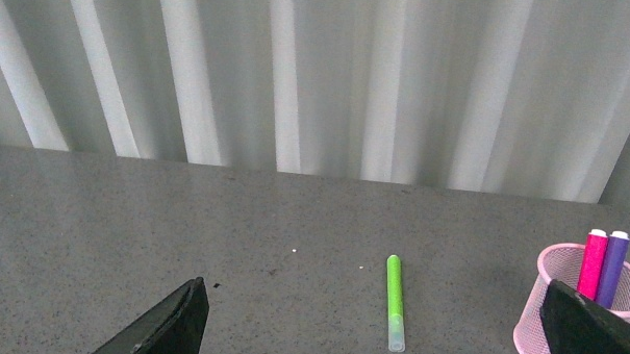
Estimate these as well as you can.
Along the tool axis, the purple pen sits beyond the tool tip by 0.214 metres.
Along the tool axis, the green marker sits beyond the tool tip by 0.278 metres.
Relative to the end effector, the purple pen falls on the right.
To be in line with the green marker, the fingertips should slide 0.059 metres right.
